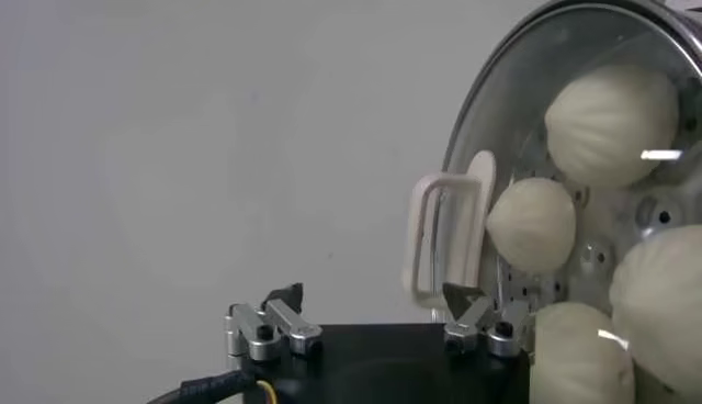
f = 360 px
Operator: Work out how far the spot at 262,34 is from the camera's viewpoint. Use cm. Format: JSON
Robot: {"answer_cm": 51.3}
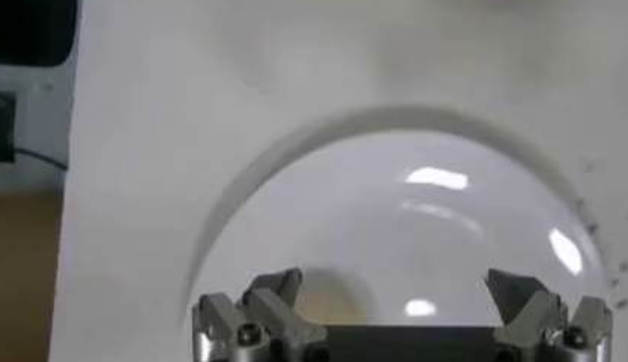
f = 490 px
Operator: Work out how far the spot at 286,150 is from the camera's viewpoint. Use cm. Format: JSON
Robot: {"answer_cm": 38.2}
